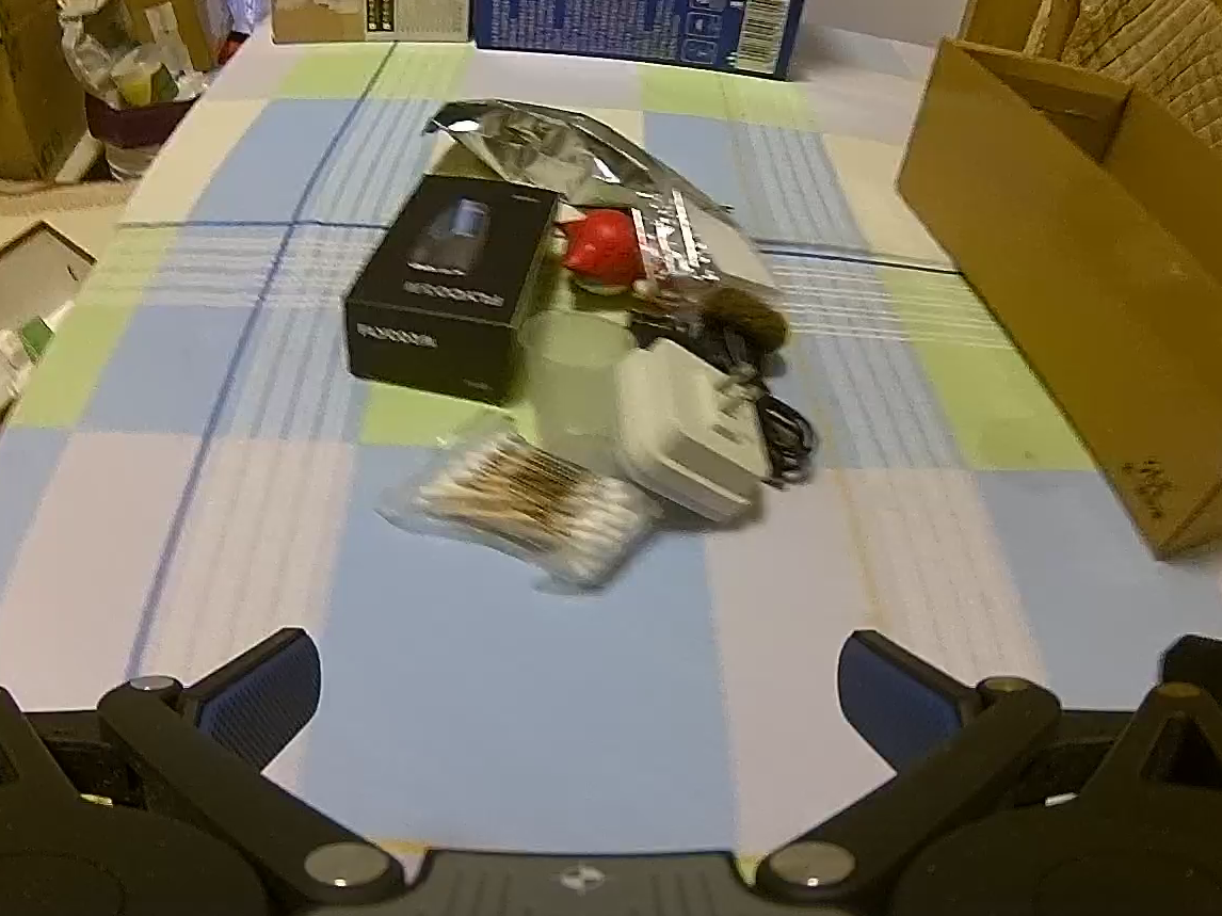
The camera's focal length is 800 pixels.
the small red figurine @ (604,248) width, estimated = 3.8cm.
front-most of the black product box @ (449,291), the crumpled silver foil pouch @ (529,147) = The black product box.
3D distance between the translucent plastic cup @ (577,371) and the checked tablecloth @ (497,643) = 14.9cm.
straight-line distance the black product box @ (449,291) to the white plug adapter @ (694,435) = 13.0cm.
